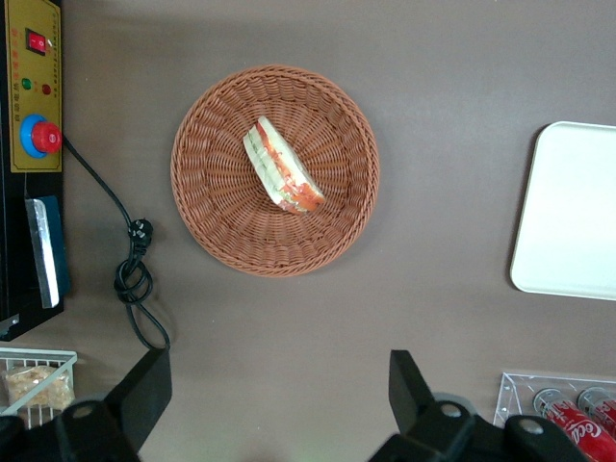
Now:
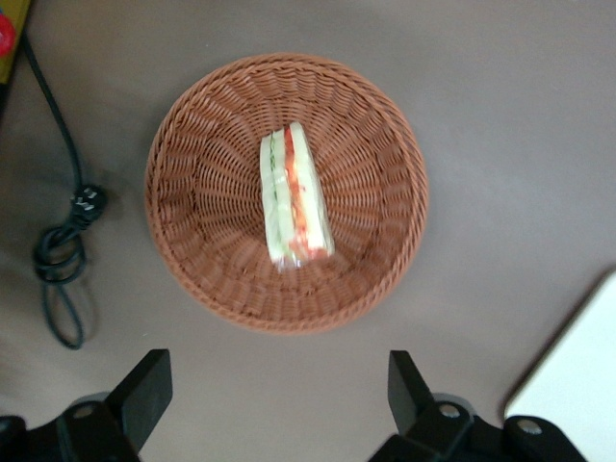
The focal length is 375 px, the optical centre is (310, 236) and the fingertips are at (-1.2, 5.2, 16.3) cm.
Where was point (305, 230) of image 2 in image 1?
[290, 175]
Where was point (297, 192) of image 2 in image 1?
[277, 156]
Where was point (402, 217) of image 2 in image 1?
[361, 152]
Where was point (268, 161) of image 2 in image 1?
[251, 148]
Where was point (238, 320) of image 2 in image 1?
[275, 273]
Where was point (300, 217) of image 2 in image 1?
[284, 169]
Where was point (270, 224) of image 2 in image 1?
[267, 183]
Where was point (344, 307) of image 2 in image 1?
[346, 233]
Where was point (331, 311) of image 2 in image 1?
[338, 240]
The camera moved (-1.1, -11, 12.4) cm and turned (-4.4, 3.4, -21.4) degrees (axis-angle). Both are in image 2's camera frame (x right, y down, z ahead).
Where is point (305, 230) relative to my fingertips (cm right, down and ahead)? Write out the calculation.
Same point in image 1: (290, 175)
Lens distortion: small
Without the rotation = (290, 175) rotated by (4.4, -3.4, 21.4) degrees = (297, 138)
Disparity in y = 138 − 230 = -92 px
Pixels from centre = 138 − 236 = -98 px
Depth = (focal length × move down − pixels from centre × move ahead) ÷ disparity = (375 × (-11) − (-98) × 12.4) ÷ (-92) = (-4125 − (-1215.2)) ÷ (-92) = -2909.8 ÷ (-92) = 31.6 cm
Right of the camera = (x − centre x) × depth ÷ focal length = (305 − 310) × 31.6 ÷ 375 = -0.4 cm
Down from the camera = (y − centre y) × depth ÷ focal length = (230 − 236) × 31.6 ÷ 375 = -0.5 cm
From the fingertips = (right, down, depth) − fingertips = (-0.4, -0.5, 31.6) − (-1.2, 5.2, 16.3) = (0.8, -5.7, 15.3) cm
Between the fingers? no
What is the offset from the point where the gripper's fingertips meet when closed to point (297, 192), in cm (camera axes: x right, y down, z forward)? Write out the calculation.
Same point in image 1: (277, 156)
Lens distortion: small
Without the rotation = (277, 156) rotated by (4.4, -3.4, 21.4) degrees = (292, 115)
Disparity in y = 115 − 192 = -77 px
Pixels from centre = 115 − 236 = -121 px
Depth = (focal length × move down − pixels from centre × move ahead) ÷ disparity = (375 × (-11) − (-121) × 12.4) ÷ (-77) = (-4125 − (-1500.4)) ÷ (-77) = -2624.6 ÷ (-77) = 34.1 cm
Right of the camera = (x − centre x) × depth ÷ focal length = (297 − 310) × 34.1 ÷ 375 = -1.2 cm
Down from the camera = (y − centre y) × depth ÷ focal length = (192 − 236) × 34.1 ÷ 375 = -4.0 cm
From the fingertips = (right, down, depth) − fingertips = (-1.2, -4.0, 34.1) − (-1.2, 5.2, 16.3) = (0.0, -9.2, 17.8) cm
Between the fingers? no
